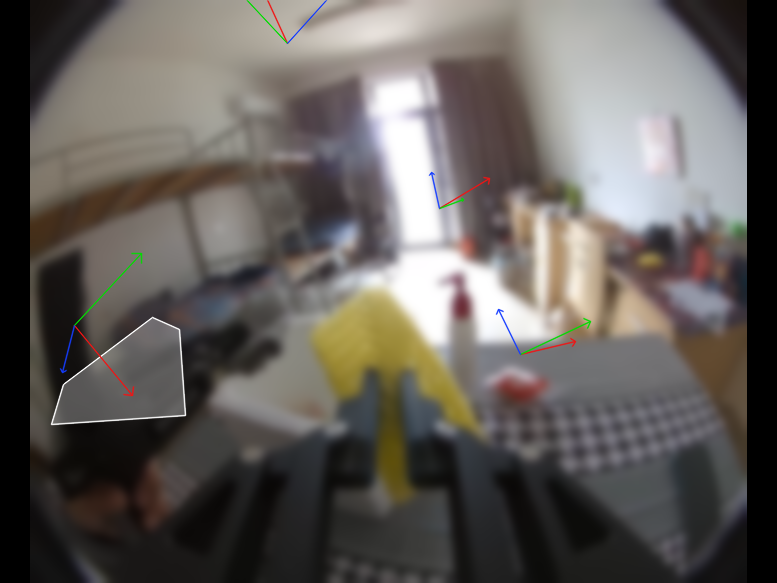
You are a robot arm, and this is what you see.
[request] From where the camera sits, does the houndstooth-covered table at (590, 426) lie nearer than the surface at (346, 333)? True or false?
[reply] false
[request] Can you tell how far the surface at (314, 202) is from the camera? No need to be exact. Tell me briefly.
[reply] Looks like 3.80 m.
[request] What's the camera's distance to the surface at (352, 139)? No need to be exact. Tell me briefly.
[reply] About 3.26 m from the camera.
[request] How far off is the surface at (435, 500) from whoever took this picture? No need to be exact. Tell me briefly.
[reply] 0.25 m or so.
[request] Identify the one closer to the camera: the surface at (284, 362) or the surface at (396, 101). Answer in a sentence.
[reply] Pretty sure it's the surface at (284, 362).
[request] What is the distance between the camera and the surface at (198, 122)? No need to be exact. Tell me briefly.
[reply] Estimated at 1.87 m.
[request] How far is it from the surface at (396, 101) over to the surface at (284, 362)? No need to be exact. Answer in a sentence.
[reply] It's about 3.99 m.
